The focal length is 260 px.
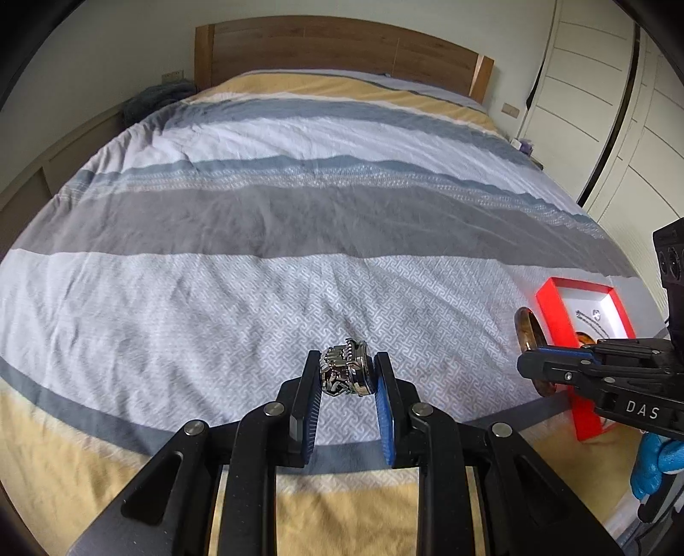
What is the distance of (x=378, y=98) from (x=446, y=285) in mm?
1101

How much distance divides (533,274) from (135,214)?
0.585 m

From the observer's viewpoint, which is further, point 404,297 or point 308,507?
point 404,297

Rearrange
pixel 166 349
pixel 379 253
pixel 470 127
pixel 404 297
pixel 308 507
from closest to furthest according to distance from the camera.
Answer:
pixel 308 507
pixel 166 349
pixel 404 297
pixel 379 253
pixel 470 127

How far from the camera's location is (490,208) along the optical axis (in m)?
0.412

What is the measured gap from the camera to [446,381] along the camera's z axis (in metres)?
0.197

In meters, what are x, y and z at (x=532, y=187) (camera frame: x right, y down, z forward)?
(0.552, -0.310, 0.597)

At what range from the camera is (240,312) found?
0.707 ft

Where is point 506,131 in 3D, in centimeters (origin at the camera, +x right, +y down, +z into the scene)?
(126.1, -126.3, 152.6)

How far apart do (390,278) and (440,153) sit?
1.631 feet

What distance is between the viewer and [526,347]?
148 mm

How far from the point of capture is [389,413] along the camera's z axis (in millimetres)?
80

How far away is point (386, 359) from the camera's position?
11.4 centimetres

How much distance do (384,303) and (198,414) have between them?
0.604ft

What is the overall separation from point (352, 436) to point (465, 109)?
1.539 meters

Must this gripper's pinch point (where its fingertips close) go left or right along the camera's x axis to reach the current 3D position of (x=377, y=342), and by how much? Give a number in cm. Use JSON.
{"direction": "right", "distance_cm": 2.5}

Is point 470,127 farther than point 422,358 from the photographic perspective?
Yes

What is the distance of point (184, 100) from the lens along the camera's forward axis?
770mm

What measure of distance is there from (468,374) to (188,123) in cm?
96.1

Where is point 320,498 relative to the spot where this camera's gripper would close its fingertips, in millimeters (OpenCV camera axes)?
(-18, 101, 3)

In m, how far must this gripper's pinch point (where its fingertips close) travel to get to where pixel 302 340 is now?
0.085

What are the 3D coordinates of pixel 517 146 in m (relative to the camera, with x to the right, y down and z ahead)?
(1.234, -1.050, 1.405)

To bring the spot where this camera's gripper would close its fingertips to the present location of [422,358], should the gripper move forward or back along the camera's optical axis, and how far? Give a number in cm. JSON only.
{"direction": "forward", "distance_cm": 7.7}

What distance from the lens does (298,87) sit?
0.892 meters

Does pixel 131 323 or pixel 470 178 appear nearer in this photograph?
pixel 131 323

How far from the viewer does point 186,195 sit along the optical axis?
32.2 centimetres

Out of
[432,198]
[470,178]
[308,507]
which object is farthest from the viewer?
[470,178]
